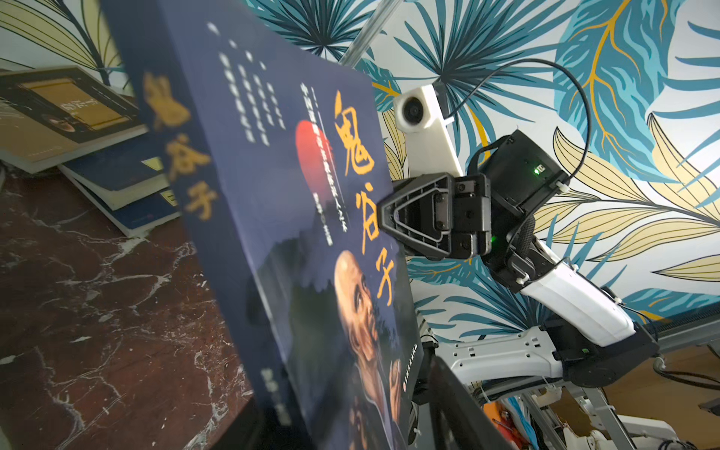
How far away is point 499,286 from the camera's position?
2.314 ft

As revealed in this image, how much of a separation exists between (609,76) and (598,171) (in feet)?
0.615

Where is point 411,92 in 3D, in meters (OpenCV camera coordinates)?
(0.044, -0.104, 0.213)

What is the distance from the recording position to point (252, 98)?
0.209ft

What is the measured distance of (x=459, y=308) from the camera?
77.0 centimetres

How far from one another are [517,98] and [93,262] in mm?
864

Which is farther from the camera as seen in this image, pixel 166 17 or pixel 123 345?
pixel 123 345

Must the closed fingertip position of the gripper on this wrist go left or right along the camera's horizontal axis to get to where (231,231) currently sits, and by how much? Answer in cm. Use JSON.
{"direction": "left", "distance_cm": 2.7}

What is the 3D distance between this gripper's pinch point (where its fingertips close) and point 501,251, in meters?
0.258

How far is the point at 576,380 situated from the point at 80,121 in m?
0.846

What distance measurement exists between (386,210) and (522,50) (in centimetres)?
68.6

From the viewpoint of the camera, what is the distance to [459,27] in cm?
65.9

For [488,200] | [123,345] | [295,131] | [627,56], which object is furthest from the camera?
[627,56]

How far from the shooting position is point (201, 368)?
34.8cm

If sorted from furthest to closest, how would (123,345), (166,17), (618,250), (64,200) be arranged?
(618,250) → (64,200) → (123,345) → (166,17)

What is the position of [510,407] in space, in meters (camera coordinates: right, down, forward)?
(0.492, 0.559, 0.817)

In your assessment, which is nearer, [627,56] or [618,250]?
[627,56]

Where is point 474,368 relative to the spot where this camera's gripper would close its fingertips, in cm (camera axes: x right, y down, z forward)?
(19.9, 18.3, 33.9)

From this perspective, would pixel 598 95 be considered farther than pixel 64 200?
Yes

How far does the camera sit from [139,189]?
0.388 metres

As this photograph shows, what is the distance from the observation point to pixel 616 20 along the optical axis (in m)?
0.517

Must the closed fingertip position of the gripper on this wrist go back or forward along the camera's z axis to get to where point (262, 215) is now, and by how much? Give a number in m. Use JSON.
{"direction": "back", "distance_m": 0.036}

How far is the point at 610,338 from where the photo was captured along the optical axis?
0.351 meters

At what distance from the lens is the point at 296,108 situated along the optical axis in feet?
0.285

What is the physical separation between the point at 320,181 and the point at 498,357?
1.554 feet

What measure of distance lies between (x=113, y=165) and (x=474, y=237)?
1.683ft

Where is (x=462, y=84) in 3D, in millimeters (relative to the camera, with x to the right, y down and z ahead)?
(278, -353, 677)
